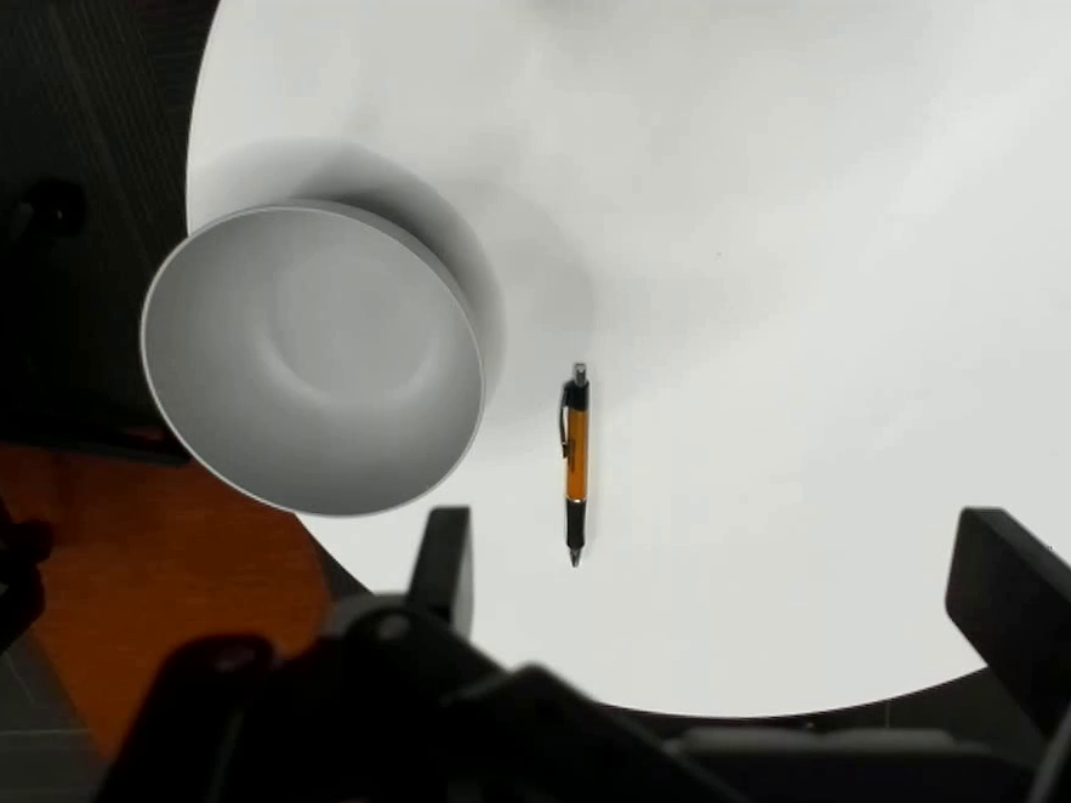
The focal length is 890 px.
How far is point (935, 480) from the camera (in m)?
0.527
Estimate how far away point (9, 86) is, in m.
1.163
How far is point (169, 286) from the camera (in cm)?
41.4
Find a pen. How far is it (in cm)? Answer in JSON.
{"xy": [575, 392], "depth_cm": 50.6}
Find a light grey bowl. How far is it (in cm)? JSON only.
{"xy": [311, 356], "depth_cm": 49.7}
